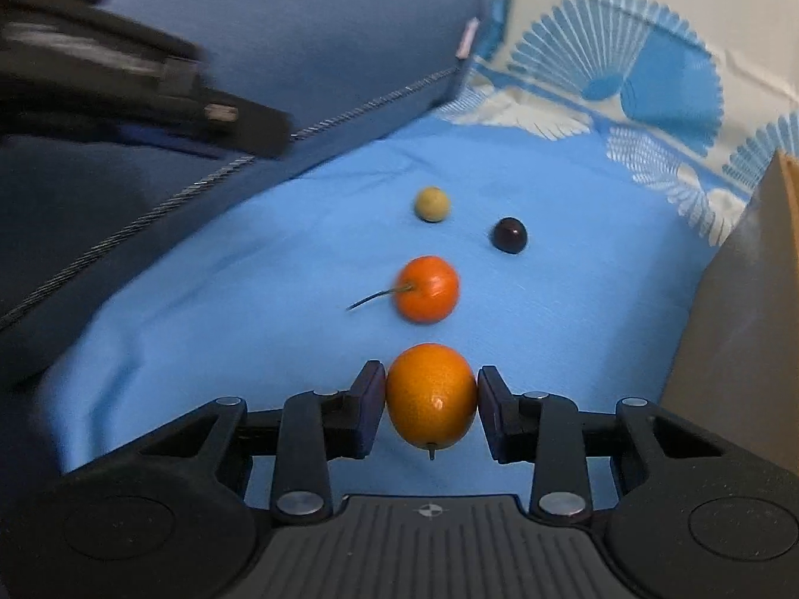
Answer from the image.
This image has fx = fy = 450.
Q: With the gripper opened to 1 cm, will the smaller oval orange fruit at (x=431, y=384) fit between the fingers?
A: No.
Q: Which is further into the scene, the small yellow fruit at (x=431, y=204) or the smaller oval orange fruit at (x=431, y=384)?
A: The small yellow fruit.
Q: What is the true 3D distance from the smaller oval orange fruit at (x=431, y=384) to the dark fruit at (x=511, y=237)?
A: ~21.0 cm.
